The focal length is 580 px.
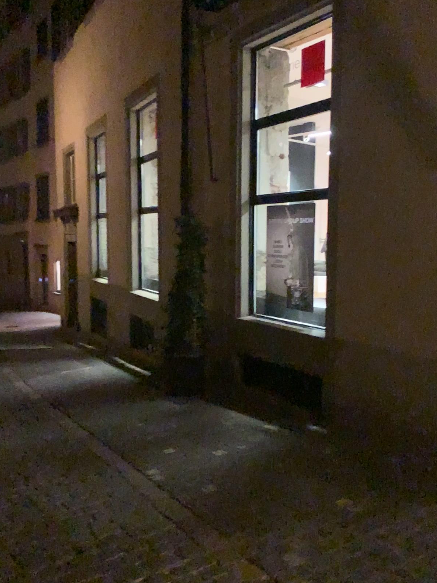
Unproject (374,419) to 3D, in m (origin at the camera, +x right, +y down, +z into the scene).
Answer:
(1.31, 1.07, 4.89)

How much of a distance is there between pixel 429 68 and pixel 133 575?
3.92 metres

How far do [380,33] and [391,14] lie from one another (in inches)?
6.3

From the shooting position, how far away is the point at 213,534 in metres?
3.45

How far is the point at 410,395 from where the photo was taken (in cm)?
456

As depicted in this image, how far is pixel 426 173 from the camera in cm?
435

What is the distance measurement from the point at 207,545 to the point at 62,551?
0.81 m

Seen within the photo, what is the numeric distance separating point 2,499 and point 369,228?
344 cm

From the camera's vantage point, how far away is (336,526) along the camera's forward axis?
3456 millimetres

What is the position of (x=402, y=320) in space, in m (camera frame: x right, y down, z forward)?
(1.47, 0.23, 4.64)

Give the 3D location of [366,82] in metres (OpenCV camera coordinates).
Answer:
(1.23, -1.74, 4.82)

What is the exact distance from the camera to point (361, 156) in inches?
192

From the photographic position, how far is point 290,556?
124 inches

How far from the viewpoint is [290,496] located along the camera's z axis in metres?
3.92

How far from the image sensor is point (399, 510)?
362cm

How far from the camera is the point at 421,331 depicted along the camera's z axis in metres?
4.47
